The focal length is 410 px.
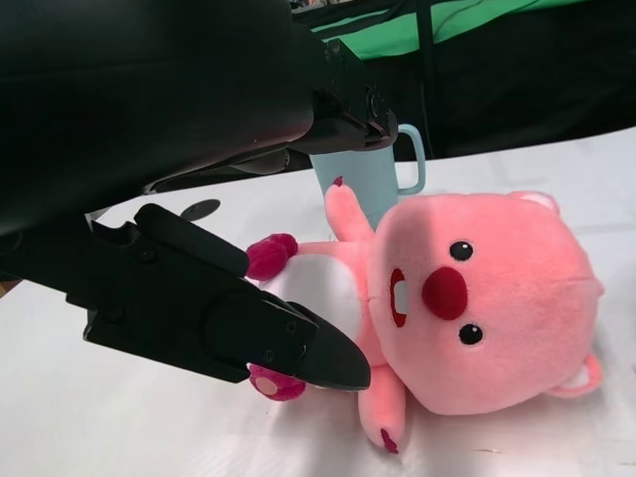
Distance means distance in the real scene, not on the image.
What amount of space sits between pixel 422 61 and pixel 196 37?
814mm

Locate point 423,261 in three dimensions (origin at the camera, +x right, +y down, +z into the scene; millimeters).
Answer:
(47, 10, 183)

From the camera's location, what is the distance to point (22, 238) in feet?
0.23

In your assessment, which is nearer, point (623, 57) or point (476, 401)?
point (476, 401)

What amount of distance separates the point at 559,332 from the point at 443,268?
0.06 metres

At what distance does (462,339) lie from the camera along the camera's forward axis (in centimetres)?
17.6

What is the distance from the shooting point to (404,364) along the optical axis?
18.2 centimetres

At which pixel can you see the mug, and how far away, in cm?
[372, 182], 35.9 cm

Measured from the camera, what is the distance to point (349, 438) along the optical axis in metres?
0.23

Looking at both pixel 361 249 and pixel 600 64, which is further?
pixel 600 64

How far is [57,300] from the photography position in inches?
16.68

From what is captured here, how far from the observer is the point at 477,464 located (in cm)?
20.2

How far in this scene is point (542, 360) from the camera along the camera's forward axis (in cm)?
17.2

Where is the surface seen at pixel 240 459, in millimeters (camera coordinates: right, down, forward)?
(-43, 124, 227)

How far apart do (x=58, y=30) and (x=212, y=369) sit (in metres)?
0.07

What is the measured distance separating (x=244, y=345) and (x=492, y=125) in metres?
0.80

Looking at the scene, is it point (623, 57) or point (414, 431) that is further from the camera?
point (623, 57)

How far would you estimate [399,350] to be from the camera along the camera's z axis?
181 millimetres
